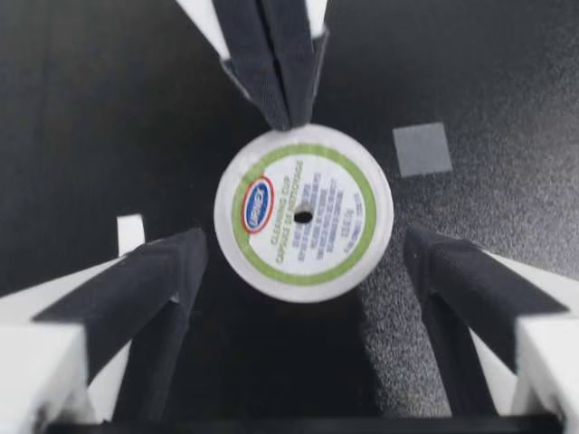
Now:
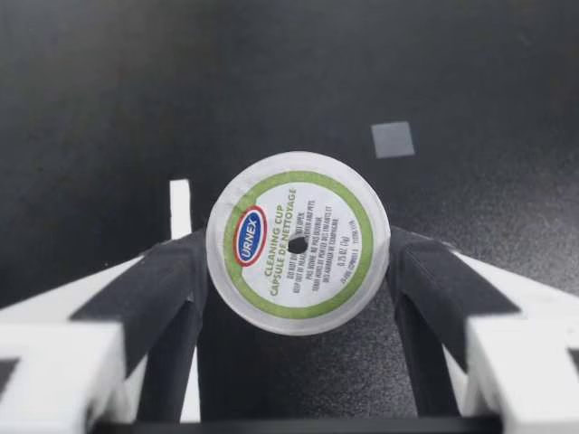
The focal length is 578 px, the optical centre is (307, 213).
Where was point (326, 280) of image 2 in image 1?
moved
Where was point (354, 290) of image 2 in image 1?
moved
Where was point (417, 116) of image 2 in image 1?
[456, 114]
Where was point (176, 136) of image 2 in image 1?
[123, 151]
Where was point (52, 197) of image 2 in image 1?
out of view
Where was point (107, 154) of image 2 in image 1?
[28, 180]
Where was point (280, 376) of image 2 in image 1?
out of view
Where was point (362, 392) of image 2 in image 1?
out of view
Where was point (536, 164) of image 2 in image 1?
out of view
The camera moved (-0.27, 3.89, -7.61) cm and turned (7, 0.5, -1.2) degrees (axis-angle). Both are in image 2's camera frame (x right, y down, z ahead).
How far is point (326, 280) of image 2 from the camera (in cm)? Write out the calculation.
In image 1: it moved, so can't triangulate
Depth by eye: about 12.1 cm
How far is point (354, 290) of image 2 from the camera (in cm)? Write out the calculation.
In image 1: it moved, so can't triangulate
Depth by eye: about 12.1 cm
